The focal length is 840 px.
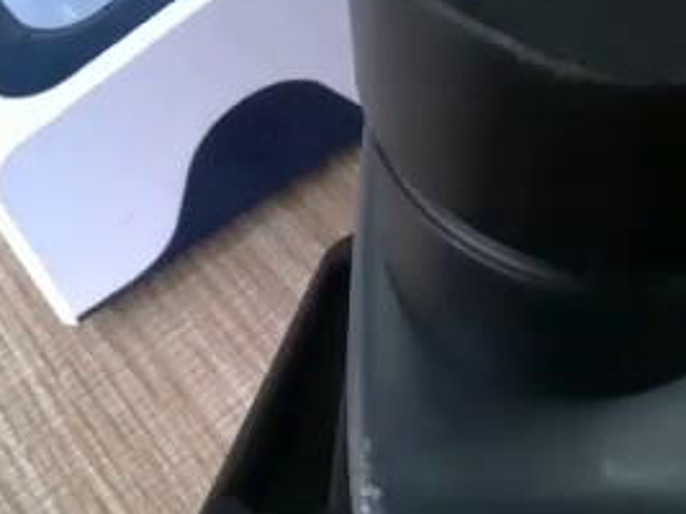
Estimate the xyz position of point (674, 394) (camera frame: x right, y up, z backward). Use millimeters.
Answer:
(27, -11, -67)

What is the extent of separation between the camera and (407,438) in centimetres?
6.9

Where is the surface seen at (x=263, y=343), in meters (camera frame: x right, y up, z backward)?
(-0.016, -0.018, -0.181)

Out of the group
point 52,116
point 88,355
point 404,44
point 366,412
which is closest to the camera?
point 404,44

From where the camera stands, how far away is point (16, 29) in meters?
0.158

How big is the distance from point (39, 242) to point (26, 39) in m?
0.036

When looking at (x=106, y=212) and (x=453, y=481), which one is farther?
(x=106, y=212)

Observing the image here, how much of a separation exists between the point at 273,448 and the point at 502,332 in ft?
0.116

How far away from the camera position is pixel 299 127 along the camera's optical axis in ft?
0.591

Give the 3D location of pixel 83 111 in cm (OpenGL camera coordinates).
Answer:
(-4.3, 2.4, -14.9)

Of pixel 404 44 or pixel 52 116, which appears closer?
pixel 404 44

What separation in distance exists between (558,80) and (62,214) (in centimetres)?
13.4

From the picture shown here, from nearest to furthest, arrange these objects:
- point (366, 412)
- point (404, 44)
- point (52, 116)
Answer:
point (404, 44)
point (366, 412)
point (52, 116)

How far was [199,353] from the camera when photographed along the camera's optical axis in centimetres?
18.2

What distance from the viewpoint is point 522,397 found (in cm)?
6.9

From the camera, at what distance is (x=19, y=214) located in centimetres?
15.6

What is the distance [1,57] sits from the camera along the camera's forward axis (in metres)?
0.155

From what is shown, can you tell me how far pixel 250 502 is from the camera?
0.084 m

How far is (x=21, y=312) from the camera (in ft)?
0.646

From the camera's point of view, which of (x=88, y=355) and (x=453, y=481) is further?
(x=88, y=355)

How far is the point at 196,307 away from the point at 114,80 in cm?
5.7

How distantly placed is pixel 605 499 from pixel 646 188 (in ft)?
0.100

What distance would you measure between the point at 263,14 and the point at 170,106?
0.024 meters
